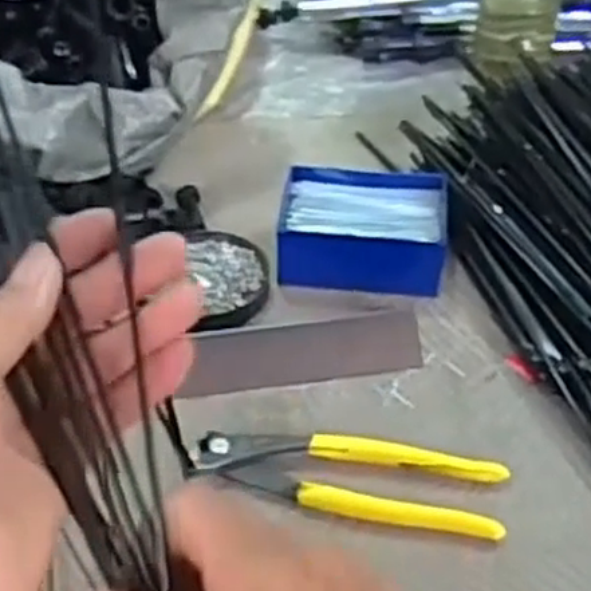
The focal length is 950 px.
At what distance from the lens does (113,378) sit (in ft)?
0.99

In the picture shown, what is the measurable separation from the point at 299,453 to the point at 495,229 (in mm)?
213

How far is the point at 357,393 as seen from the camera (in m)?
0.56

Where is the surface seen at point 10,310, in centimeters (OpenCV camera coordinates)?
(-8.1, 0.4, 27.4)

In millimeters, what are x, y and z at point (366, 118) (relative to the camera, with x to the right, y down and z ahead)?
(60, -149, 796)

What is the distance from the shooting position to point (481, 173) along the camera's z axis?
0.65m

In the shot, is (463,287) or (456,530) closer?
(456,530)

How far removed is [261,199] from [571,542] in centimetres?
34.9

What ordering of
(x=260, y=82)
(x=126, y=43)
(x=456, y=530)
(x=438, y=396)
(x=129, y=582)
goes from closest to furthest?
(x=129, y=582) → (x=456, y=530) → (x=438, y=396) → (x=126, y=43) → (x=260, y=82)

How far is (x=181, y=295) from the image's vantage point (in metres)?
0.31

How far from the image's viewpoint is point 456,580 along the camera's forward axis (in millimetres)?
464

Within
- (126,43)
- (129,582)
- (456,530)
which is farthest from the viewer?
(126,43)

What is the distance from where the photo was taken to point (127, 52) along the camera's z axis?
75.1 centimetres

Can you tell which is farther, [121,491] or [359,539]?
[359,539]

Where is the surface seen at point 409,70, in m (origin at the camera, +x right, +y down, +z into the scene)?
(0.108, -0.212, 0.888)

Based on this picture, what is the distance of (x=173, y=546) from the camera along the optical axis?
11.38 inches

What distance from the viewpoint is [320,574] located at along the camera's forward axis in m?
0.28

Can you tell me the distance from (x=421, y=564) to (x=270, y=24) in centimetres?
59.8

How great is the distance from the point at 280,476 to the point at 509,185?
0.26 meters

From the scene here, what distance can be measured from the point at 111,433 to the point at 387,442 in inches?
9.55

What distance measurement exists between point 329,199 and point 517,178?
5.08 inches

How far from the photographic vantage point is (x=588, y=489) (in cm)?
50.3
